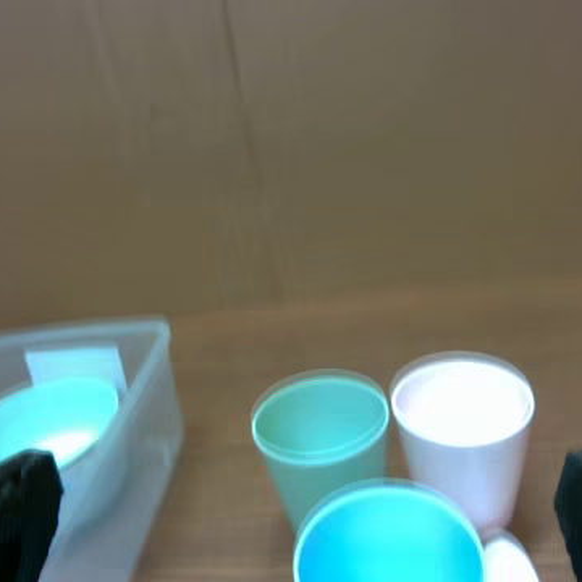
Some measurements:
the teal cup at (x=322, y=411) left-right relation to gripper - right
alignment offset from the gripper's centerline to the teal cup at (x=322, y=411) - right: 1.3 centimeters / down: 14.0 centimeters
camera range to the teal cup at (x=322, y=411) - 33.6 centimeters
